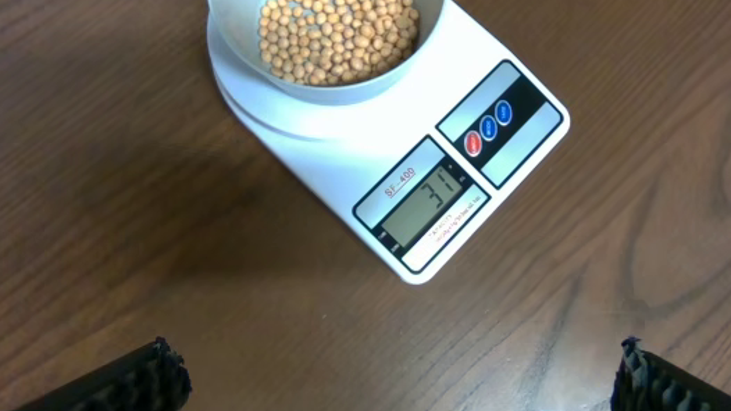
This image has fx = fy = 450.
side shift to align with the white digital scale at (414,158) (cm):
0.7 to the right
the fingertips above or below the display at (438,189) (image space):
below
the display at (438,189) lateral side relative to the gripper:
right
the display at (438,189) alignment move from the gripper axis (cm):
2.1 to the right, 3.4 down
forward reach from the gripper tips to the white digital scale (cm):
18.9
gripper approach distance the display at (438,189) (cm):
18.1
